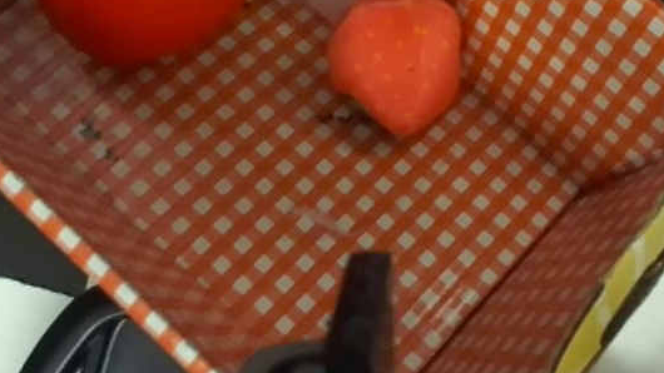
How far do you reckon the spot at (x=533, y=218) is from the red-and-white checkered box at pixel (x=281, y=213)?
3.8 inches
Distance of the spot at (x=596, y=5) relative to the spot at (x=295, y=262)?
5.6 inches
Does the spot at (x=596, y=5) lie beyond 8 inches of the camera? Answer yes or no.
yes
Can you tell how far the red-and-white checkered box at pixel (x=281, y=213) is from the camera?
13.7 inches
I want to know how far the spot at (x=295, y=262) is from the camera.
13.5 inches
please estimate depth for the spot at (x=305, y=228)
13.6 inches
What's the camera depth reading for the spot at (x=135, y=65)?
13.5 inches
